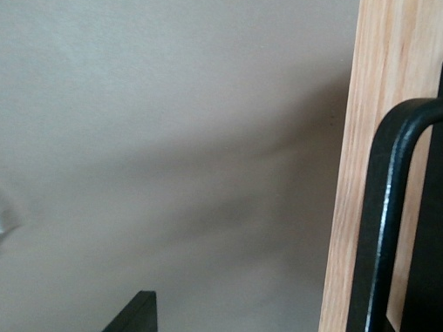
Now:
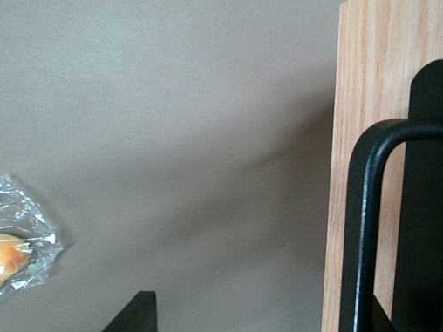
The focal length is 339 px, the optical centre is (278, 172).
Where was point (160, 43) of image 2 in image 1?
[118, 16]
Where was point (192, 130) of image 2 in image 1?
[151, 113]
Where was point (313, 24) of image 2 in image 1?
[290, 8]
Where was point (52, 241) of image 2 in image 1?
out of view
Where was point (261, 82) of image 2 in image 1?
[229, 66]
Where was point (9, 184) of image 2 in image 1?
out of view
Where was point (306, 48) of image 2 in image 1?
[281, 33]
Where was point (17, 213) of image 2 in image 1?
out of view
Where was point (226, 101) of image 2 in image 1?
[189, 84]
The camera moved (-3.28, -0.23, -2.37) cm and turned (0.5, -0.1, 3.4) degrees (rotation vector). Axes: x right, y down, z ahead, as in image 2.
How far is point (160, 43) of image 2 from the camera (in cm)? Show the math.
Match in image 1: (118, 16)
Lens distortion: small
Corrected for the turn = (118, 16) rotated by (-0.5, 0.1, -3.4) degrees = (110, 29)
Disparity in x = 110 − 160 = -50 px
Pixels from centre = 110 − 278 = -168 px
Depth = (focal length × move right − pixels from centre × move ahead) ÷ disparity = (339 × (-3.28) − (-168) × (-2.37)) ÷ (-50) = (-1111.92 − 398.16) ÷ (-50) = -1510.08 ÷ (-50) = 30.2 cm
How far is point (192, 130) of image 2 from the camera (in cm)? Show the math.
Match in image 1: (151, 113)
Lens distortion: small
Corrected for the turn = (151, 113) rotated by (-0.5, 0.1, -3.4) degrees = (149, 124)
Disparity in x = 149 − 192 = -43 px
Pixels from centre = 149 − 278 = -129 px
Depth = (focal length × move right − pixels from centre × move ahead) ÷ disparity = (339 × (-3.28) − (-129) × (-2.37)) ÷ (-43) = (-1111.92 − 305.73) ÷ (-43) = -1417.65 ÷ (-43) = 33.0 cm
